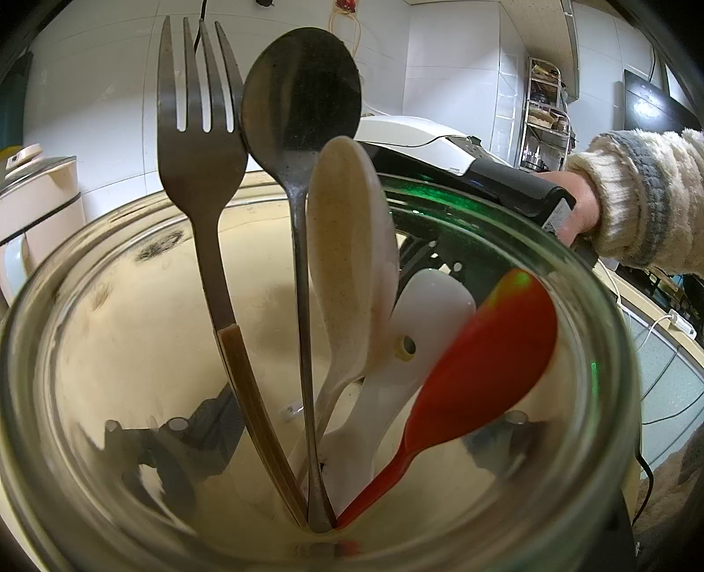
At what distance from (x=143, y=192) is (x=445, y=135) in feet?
1.648

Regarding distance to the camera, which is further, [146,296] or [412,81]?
[412,81]

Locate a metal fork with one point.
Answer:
[198,145]

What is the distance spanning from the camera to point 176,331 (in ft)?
0.719

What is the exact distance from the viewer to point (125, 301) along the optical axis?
243mm

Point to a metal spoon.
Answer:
(304, 97)

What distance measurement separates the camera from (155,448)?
12.5 cm

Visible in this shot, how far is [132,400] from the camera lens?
149mm

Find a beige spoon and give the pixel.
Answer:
[347,246]

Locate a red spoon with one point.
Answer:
(484, 365)

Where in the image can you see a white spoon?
(422, 334)

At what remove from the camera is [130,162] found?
288 millimetres

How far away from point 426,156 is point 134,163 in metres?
0.474

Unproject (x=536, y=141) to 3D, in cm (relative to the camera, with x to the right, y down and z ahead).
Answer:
(65.7, -53.0, 63.3)

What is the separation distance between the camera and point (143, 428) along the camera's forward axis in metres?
0.133

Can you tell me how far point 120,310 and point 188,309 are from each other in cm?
9.3

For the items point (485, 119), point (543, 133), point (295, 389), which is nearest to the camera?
point (295, 389)

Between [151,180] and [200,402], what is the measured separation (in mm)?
382

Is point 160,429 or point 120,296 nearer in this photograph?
point 160,429

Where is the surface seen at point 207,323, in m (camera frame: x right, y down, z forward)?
(-0.132, 0.026, 0.237)

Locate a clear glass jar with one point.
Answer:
(88,281)

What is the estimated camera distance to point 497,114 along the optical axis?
46.6 centimetres

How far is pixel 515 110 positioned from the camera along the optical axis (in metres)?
0.552
